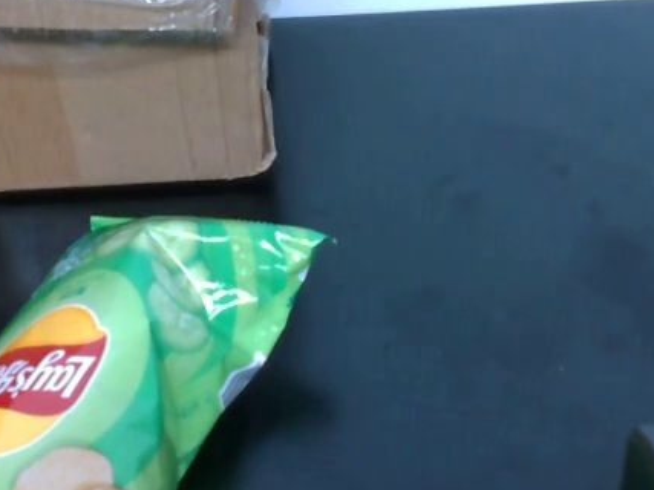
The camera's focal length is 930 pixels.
### Checking: how far is pixel column 368, row 282 from my camera right now?
43 centimetres.

### Checking: how far is pixel column 123, row 254 from my camera right now?
36 centimetres.

### Checking: how far is pixel column 307, row 449 from my camera right now?
36 centimetres.

### Checking: how far is pixel column 377, row 401 from my camera right now?
37 centimetres.

